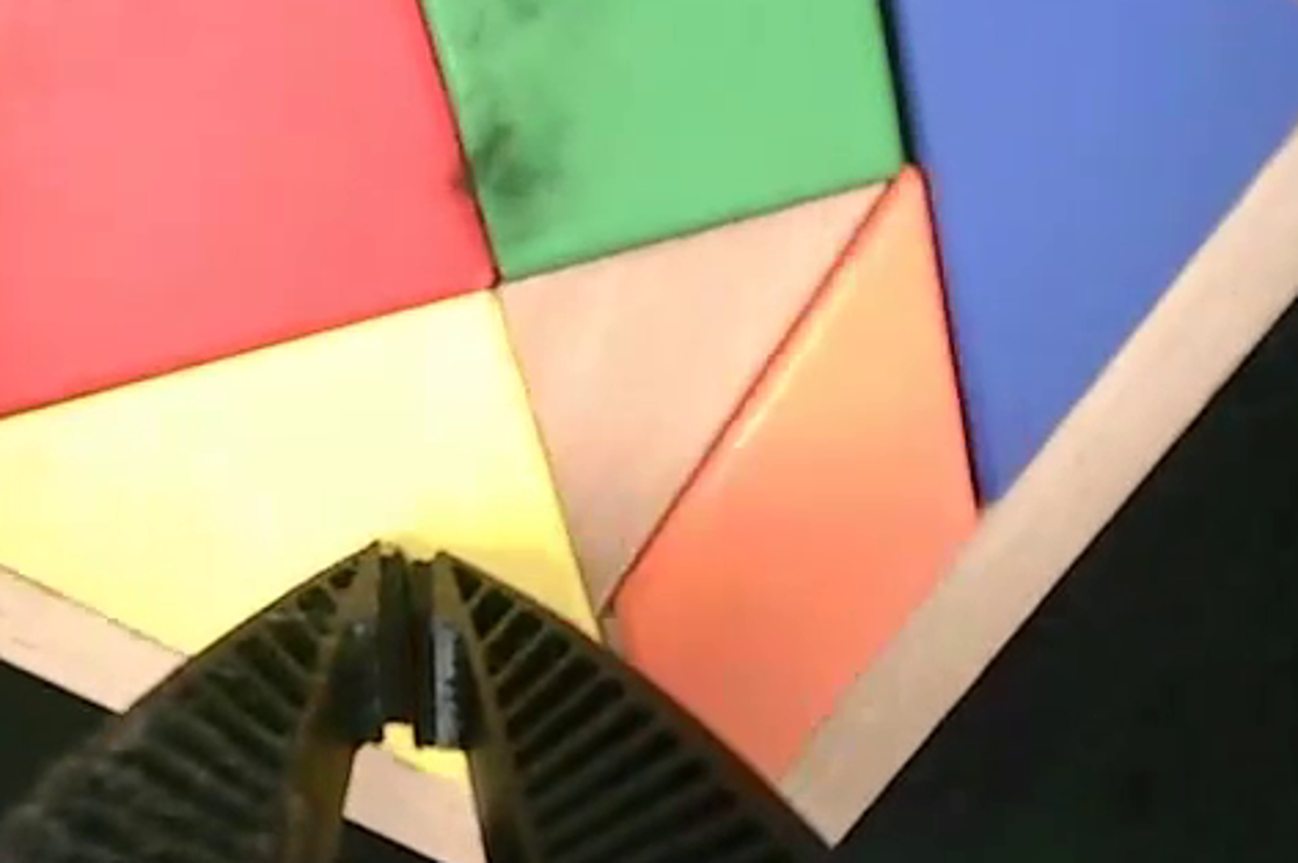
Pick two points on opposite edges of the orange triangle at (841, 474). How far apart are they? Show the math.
Real size ≈ 2.8 cm
Opposite edges: (740, 406), (959, 554)
Size in pixels = √((959 − 740)² + (554 − 406)²) = 264 px
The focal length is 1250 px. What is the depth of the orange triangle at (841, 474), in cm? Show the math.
Depth = focal length × real size / size in pixels = 1250 × 2.8 / 264 = 13.3 cm
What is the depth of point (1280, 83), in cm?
10.9
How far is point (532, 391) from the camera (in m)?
0.123
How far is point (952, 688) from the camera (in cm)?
13.3
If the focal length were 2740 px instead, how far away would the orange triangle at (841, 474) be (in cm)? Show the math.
Depth = focal length × real size / size in pixels = 2740 × 2.8 / 264 = 29.1 cm
